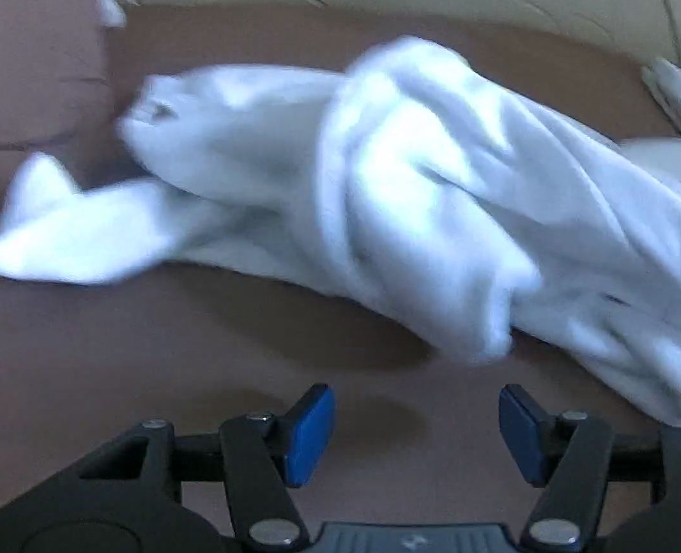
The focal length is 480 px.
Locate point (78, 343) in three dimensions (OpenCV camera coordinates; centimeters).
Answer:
(-11.7, 2.7, 18.7)

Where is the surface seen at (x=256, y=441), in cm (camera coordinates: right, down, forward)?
(-1.8, 3.3, 9.2)

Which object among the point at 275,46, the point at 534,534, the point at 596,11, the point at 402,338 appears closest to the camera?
the point at 534,534

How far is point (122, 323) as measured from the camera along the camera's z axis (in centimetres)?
19.8

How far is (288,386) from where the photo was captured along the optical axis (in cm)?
19.0

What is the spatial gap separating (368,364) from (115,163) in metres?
0.198

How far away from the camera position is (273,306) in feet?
0.708

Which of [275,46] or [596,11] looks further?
[596,11]

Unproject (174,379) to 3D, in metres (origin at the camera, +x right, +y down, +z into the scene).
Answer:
(-0.068, 0.040, 0.184)

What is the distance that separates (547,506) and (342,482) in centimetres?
11.4

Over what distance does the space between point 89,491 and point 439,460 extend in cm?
13.8

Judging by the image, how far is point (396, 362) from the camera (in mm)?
204

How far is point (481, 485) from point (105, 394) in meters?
0.154

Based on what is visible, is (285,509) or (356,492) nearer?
(285,509)

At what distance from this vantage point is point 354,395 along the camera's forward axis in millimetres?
191

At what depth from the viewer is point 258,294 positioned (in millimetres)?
220

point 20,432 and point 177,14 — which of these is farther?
point 177,14

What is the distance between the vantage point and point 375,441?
0.178m

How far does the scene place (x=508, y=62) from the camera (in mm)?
428

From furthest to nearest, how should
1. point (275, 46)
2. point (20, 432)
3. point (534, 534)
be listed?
1. point (275, 46)
2. point (20, 432)
3. point (534, 534)

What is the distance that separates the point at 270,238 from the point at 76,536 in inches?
6.55

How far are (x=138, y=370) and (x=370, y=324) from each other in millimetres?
104

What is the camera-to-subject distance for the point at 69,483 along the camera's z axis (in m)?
0.070
